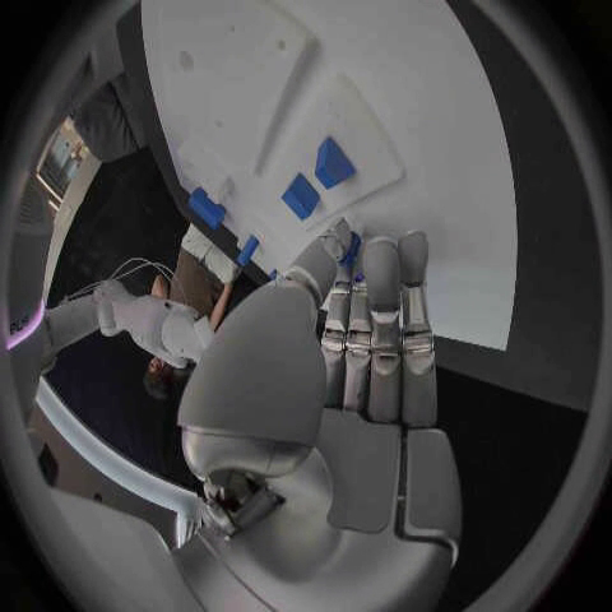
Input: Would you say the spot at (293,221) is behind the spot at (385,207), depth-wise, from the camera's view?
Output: yes
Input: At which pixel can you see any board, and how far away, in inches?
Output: (434,142), 2.1 inches
